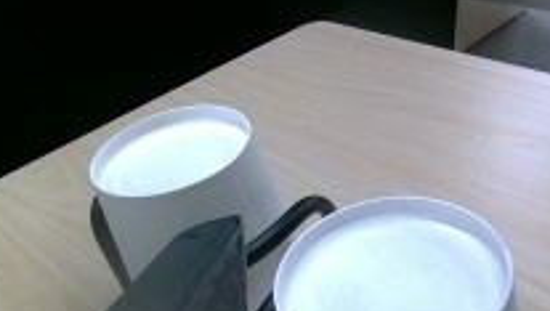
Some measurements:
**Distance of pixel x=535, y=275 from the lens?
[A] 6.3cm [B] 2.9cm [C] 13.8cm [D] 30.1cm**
[D] 30.1cm

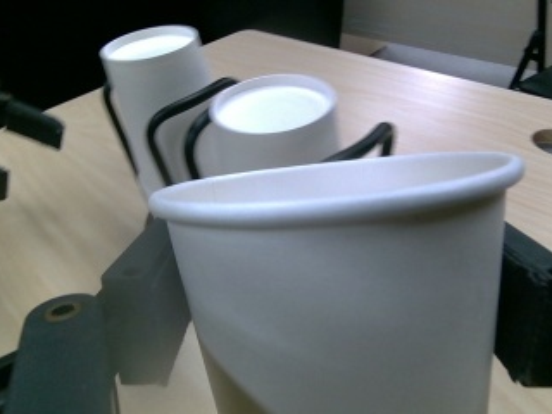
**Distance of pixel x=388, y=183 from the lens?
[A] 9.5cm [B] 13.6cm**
[A] 9.5cm

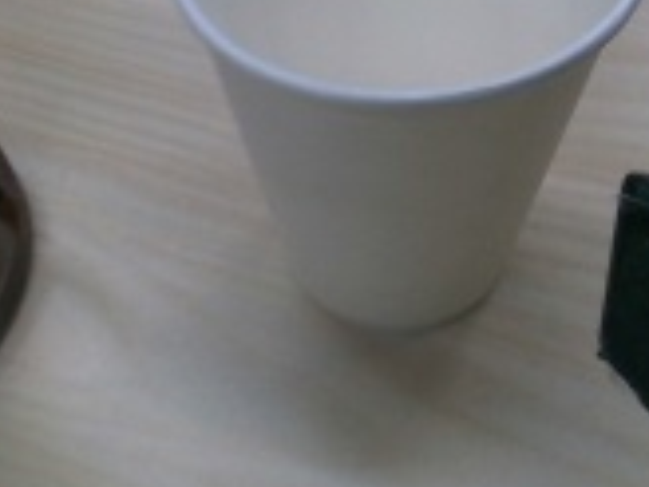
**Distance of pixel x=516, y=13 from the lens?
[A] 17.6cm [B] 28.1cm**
[A] 17.6cm

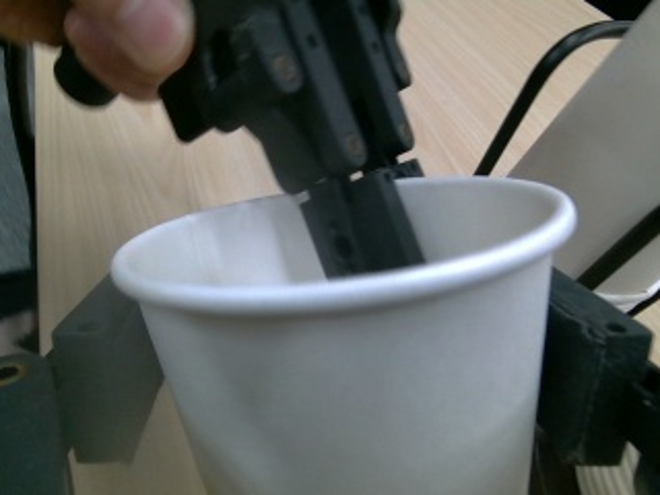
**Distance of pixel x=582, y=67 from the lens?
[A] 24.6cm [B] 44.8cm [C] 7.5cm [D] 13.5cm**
[B] 44.8cm

